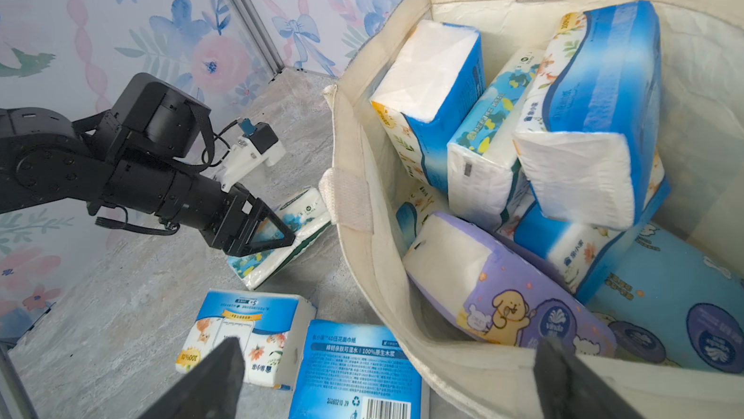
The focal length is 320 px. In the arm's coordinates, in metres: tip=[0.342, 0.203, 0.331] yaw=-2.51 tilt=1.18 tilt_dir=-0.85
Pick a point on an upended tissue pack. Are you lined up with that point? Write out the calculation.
Upended tissue pack: at (679, 309)
Going straight down, the gripper lands at: (427, 393)
Offset right in the picture: about 0.191 m
Offset up in the picture: about 0.068 m
Picture right, in the arm's axes = (cos(yaw), sin(yaw)) = (cos(-2.51), sin(-2.51)) = (-0.807, -0.590)
Picture up, in the arm's axes = (-sin(yaw), cos(yaw)) = (0.590, -0.807)
Move = offset right * picture right + offset up * picture up = 0.191 * (-0.807, -0.590) + 0.068 * (0.590, -0.807) = (-0.114, -0.168) m
Target = tip + move = (0.342, 0.203) + (-0.114, -0.168) = (0.228, 0.035) m
Distance to move = sqrt((-0.114)^2 + (-0.168)^2) = 0.203 m
Lined up (within 0.02 m)? 0.203 >= 0.02, so no
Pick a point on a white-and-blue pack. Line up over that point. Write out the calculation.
White-and-blue pack: at (360, 394)
Going straight down, the gripper lands at: (427, 393)
Offset right in the picture: about -0.090 m
Offset up in the picture: about 0.026 m
Picture right, in the arm's axes = (cos(yaw), sin(yaw)) = (cos(-2.51), sin(-2.51)) = (-0.807, -0.590)
Picture up, in the arm's axes = (-sin(yaw), cos(yaw)) = (0.590, -0.807)
Move = offset right * picture right + offset up * picture up = -0.090 * (-0.807, -0.590) + 0.026 * (0.590, -0.807) = (0.088, 0.032) m
Target = tip + move = (0.342, 0.203) + (0.088, 0.032) = (0.430, 0.235) m
Distance to move = sqrt(0.088^2 + 0.032^2) = 0.094 m
Lined up before moving (within 0.02 m)? 0.094 >= 0.02, so no
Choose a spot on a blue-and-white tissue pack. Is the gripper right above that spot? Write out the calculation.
Blue-and-white tissue pack: at (585, 135)
Going straight down, the gripper lands at: (427, 393)
Offset right in the picture: about 0.102 m
Offset up in the picture: about 0.116 m
Picture right, in the arm's axes = (cos(yaw), sin(yaw)) = (cos(-2.51), sin(-2.51)) = (-0.807, -0.590)
Picture up, in the arm's axes = (-sin(yaw), cos(yaw)) = (0.590, -0.807)
Move = offset right * picture right + offset up * picture up = 0.102 * (-0.807, -0.590) + 0.116 * (0.590, -0.807) = (-0.014, -0.154) m
Target = tip + move = (0.342, 0.203) + (-0.014, -0.154) = (0.328, 0.049) m
Distance to move = sqrt((-0.014)^2 + (-0.154)^2) = 0.155 m
Lined up (within 0.02 m)? 0.155 >= 0.02, so no
